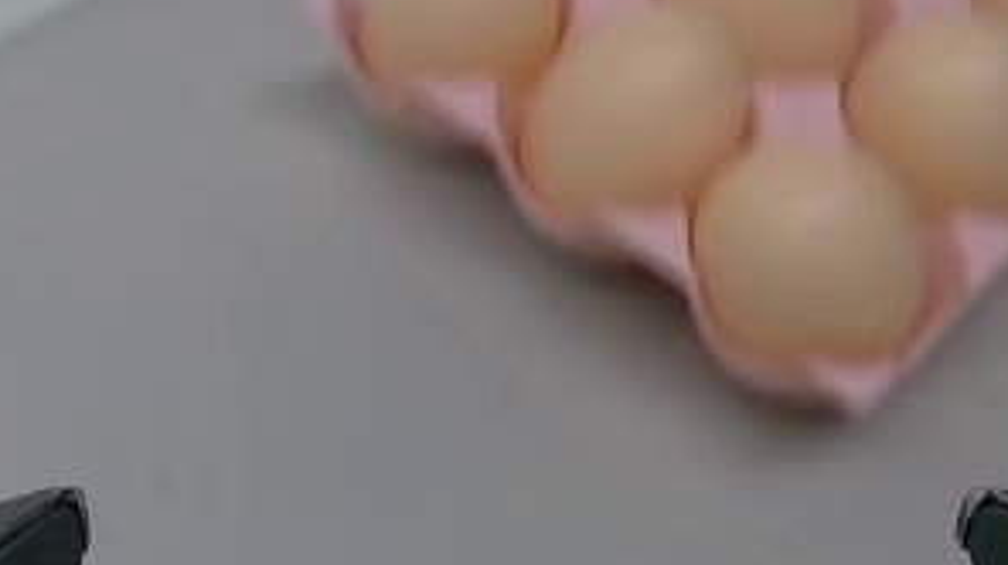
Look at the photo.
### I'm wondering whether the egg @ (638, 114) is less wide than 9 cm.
Yep.

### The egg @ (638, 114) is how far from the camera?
Roughly 23.1 cm.

